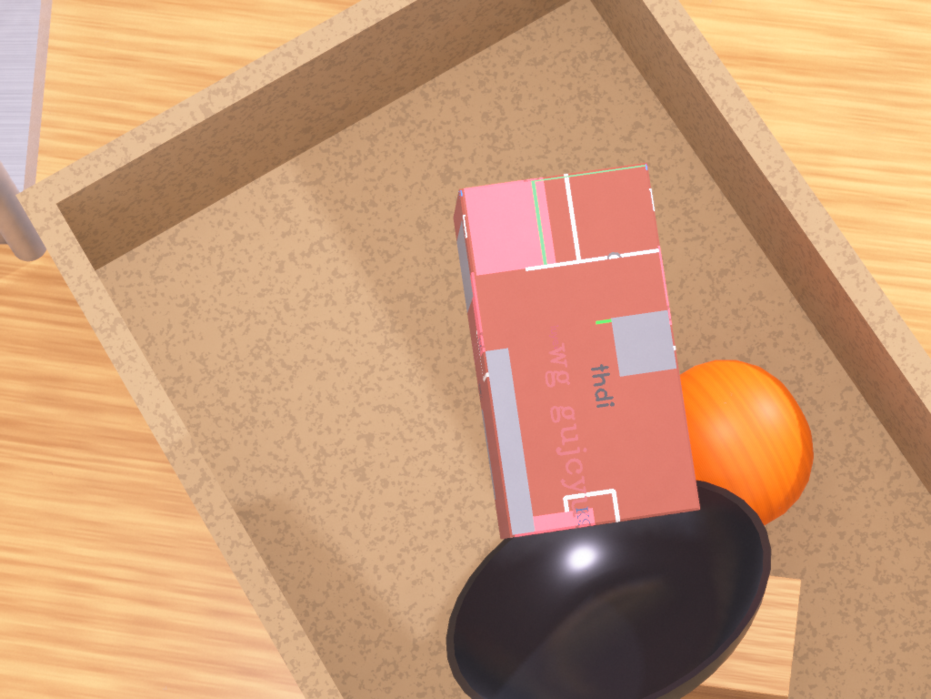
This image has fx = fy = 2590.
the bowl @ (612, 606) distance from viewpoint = 96 centimeters.
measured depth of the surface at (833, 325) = 101 centimeters.
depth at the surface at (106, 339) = 98 centimeters.
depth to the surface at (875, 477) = 102 centimeters.
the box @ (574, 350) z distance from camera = 90 centimeters.
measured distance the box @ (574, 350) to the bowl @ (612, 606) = 12 centimeters.
